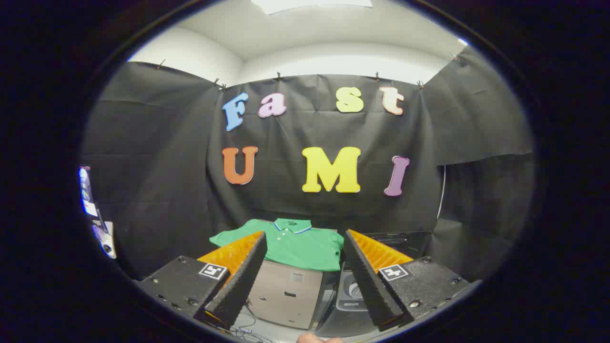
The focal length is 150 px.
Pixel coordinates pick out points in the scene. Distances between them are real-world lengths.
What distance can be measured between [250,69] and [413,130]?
155.2cm

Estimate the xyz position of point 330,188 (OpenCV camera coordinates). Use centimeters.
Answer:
(13.0, 10.3, 92.0)

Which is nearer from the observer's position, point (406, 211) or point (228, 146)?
point (406, 211)

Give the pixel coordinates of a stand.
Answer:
(106, 241)

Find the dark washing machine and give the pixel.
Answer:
(352, 290)

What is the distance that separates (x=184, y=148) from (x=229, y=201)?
1.851ft

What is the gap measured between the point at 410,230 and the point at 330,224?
0.58 m

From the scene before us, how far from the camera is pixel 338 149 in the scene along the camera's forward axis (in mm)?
900

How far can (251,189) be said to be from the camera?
3.312 feet

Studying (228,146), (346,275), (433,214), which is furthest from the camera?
(228,146)

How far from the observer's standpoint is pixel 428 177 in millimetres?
775

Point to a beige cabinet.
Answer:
[286,297]

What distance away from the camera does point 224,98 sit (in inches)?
40.04

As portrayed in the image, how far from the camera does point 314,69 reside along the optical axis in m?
0.94

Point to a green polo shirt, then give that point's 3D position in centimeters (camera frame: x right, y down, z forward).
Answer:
[290, 247], at (-5.6, 25.7, 40.9)

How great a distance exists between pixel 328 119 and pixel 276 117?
1.148 feet

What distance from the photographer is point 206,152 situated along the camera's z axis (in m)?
0.99

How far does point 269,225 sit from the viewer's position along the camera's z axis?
58.5 centimetres

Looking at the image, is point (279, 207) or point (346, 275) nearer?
point (346, 275)

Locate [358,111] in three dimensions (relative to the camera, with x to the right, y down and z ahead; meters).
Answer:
(0.314, -0.452, 0.870)

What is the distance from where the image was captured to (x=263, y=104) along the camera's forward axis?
3.184 feet
